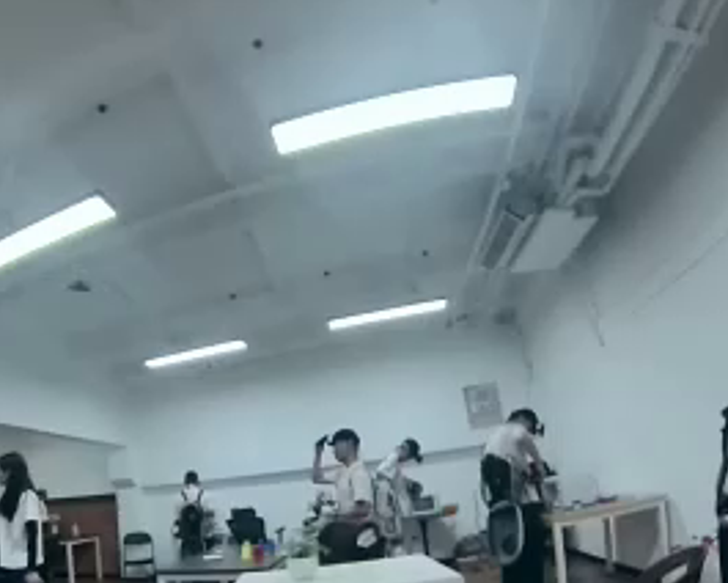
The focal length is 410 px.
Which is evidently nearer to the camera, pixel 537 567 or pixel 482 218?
pixel 537 567

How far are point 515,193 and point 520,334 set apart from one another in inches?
98.69

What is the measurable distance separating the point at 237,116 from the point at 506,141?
6.225ft

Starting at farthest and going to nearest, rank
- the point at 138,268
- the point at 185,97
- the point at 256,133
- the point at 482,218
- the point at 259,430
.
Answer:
the point at 259,430 → the point at 482,218 → the point at 138,268 → the point at 256,133 → the point at 185,97

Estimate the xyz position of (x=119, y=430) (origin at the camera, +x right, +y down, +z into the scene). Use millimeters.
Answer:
(-3103, 1707, 4538)

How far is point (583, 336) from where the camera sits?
163.92 inches

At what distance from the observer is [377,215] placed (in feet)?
12.612

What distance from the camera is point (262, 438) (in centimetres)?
483.4

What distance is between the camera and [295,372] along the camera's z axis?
17.153ft

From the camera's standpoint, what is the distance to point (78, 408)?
3891 millimetres

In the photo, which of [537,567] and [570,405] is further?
[570,405]

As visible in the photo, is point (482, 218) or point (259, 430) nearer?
point (482, 218)

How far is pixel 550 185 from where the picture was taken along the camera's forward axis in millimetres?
3339

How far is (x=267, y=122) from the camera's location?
280.8 centimetres

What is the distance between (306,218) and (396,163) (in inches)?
33.86

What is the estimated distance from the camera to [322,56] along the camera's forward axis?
2542 millimetres

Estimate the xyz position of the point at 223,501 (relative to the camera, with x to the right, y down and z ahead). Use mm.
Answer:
(-1610, 2547, 4461)

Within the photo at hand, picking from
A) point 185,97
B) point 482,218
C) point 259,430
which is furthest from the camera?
point 259,430

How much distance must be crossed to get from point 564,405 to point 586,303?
1.142 m

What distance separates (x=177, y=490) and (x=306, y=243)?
11.305ft

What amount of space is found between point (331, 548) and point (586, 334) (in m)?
3.396

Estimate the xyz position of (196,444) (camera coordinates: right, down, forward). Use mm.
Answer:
(-2055, 1890, 4728)

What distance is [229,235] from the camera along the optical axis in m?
3.538
